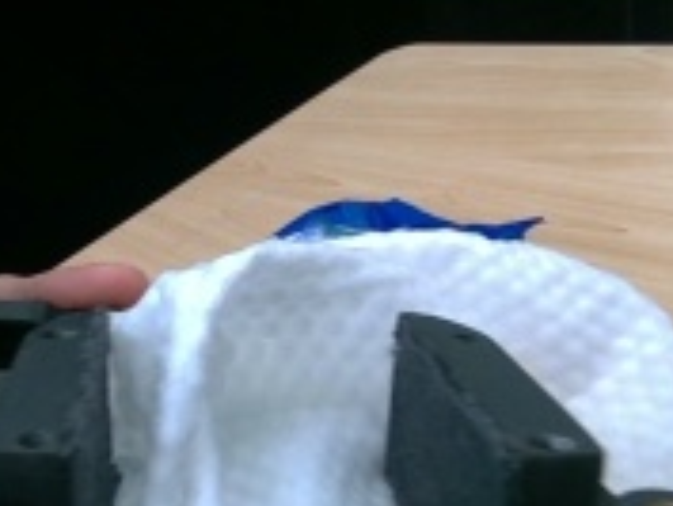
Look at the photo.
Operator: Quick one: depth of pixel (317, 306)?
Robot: 9.8 centimetres
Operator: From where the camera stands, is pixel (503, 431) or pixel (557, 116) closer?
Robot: pixel (503, 431)
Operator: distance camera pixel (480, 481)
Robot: 7.5 centimetres
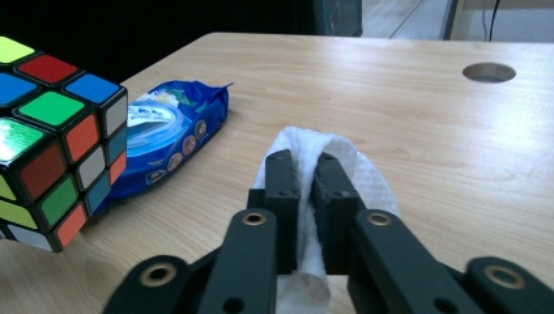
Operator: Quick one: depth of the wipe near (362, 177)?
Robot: 12.7 centimetres
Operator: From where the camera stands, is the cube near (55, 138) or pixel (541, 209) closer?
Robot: the cube near (55, 138)
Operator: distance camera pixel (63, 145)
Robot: 10.9 centimetres
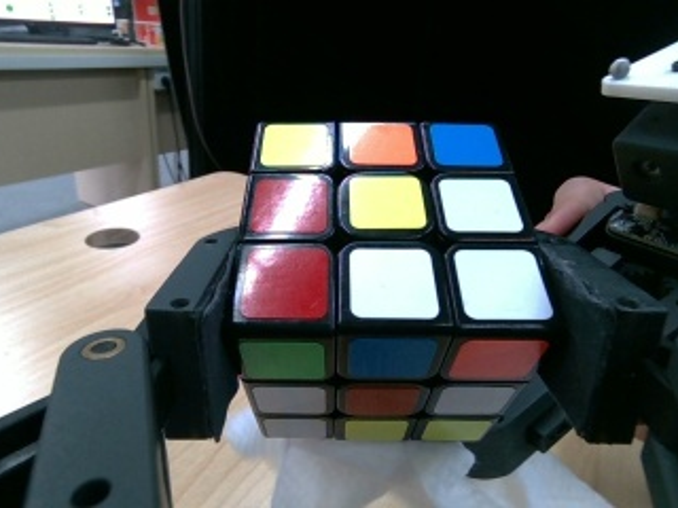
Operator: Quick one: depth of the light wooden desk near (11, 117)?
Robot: 140.2 centimetres
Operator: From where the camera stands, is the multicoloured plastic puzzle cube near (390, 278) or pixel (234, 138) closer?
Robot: the multicoloured plastic puzzle cube near (390, 278)
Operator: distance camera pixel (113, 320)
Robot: 32.9 centimetres
